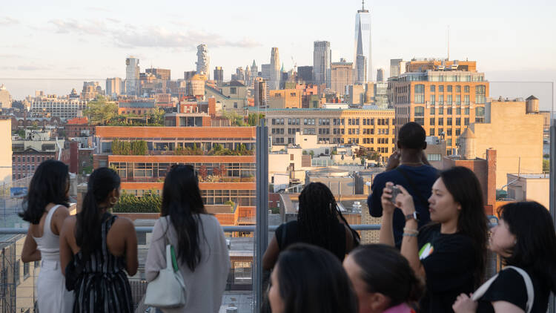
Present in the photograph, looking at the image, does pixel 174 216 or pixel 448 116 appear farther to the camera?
pixel 448 116

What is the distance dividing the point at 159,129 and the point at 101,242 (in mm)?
2781

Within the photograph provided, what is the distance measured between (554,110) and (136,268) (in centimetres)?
317

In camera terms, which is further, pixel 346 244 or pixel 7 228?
pixel 7 228

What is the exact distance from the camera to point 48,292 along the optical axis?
128 inches

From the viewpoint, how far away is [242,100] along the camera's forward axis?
7.88 m

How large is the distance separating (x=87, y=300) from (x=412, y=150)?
1987mm

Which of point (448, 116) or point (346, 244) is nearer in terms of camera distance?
point (346, 244)

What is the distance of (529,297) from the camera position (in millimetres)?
2344

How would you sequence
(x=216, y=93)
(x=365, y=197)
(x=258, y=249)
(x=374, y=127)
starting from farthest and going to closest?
(x=374, y=127)
(x=216, y=93)
(x=365, y=197)
(x=258, y=249)

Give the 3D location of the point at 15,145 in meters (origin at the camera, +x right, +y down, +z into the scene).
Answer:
(-2.19, -0.10, 4.82)

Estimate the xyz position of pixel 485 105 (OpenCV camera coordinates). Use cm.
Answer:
(176, -43, 492)

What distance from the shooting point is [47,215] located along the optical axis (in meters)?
3.21

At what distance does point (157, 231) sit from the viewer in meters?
3.03

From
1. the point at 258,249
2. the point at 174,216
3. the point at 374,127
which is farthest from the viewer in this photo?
the point at 374,127

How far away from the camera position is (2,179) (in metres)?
4.26

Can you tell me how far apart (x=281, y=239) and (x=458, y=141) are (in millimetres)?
2178

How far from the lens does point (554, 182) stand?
4098 mm

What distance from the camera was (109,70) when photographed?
75.1 m

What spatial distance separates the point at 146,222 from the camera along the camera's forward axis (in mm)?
4512

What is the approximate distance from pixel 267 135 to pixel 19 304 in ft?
7.23

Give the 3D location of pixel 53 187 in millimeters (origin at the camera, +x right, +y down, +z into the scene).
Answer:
(-1258, 172, 3242)

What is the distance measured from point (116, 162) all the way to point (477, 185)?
3.40 metres
